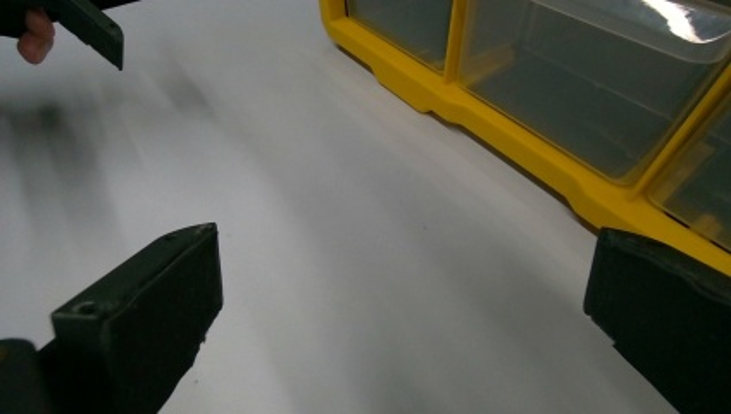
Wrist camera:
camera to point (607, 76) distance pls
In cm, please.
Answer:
It's roughly 15.5 cm from the lens.
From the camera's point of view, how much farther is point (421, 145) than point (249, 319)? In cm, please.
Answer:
I'd say 6.6 cm.
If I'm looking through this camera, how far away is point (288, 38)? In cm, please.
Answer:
I'd say 33.5 cm.
